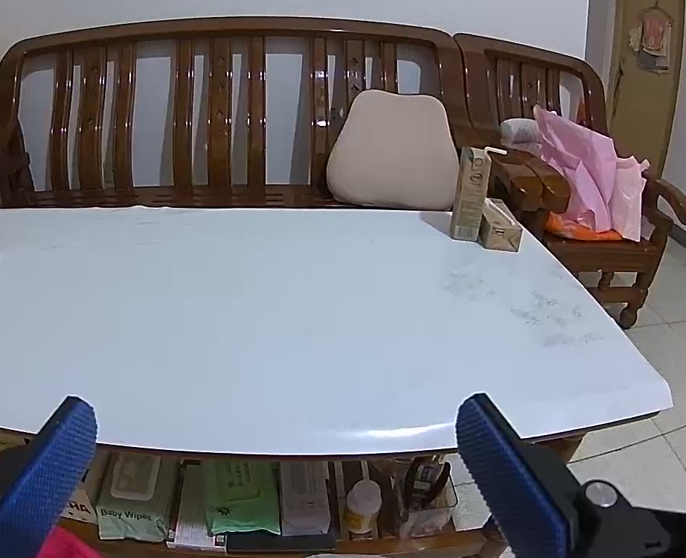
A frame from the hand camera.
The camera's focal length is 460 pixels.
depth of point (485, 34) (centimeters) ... 151.5
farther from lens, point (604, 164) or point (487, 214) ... point (604, 164)
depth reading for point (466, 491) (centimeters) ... 87.4
